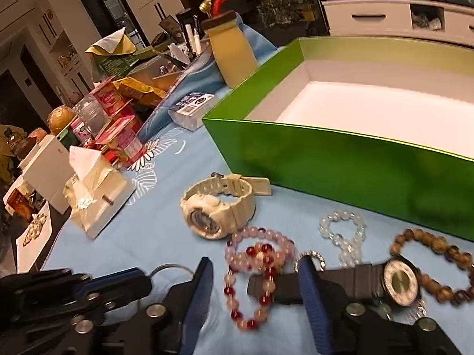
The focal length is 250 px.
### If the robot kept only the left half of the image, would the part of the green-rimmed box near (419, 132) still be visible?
no

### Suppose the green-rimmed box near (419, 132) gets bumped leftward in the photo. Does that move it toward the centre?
yes

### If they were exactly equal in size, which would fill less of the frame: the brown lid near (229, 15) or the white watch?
the brown lid

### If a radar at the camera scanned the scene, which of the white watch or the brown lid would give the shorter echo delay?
the white watch

